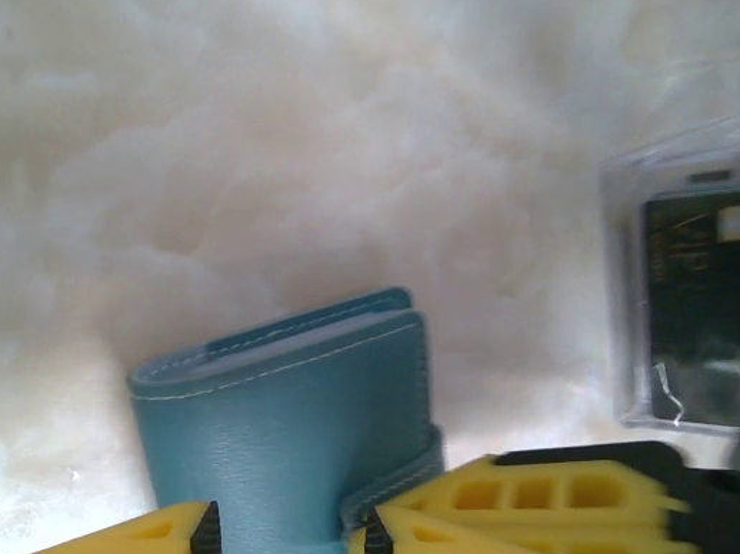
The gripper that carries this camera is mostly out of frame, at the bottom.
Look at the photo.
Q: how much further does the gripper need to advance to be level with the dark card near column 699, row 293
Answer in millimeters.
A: 107
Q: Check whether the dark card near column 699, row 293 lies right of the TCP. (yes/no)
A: Yes
